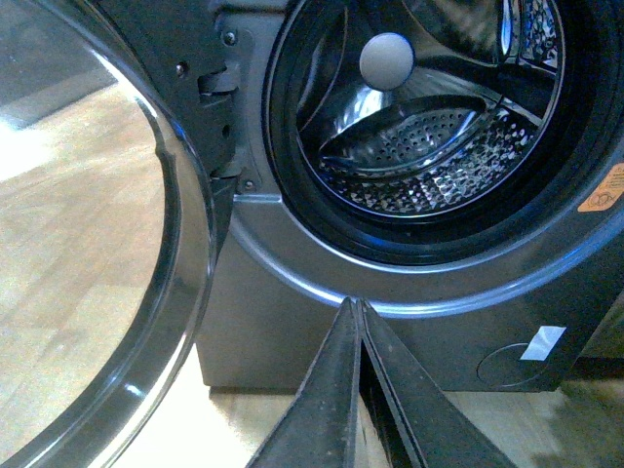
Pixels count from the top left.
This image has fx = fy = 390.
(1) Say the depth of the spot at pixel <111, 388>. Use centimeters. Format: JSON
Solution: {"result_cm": 31.2}
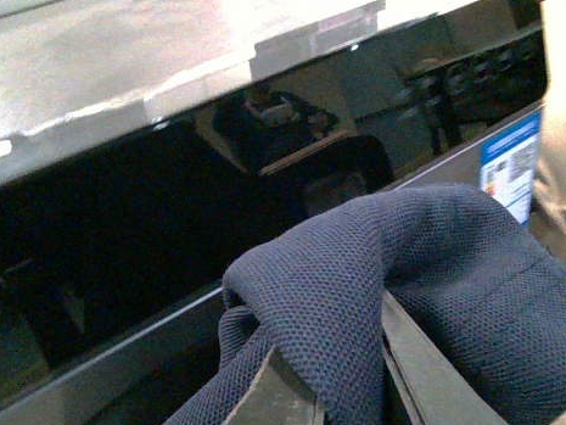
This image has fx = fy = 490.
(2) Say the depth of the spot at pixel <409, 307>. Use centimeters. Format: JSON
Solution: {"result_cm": 10.4}
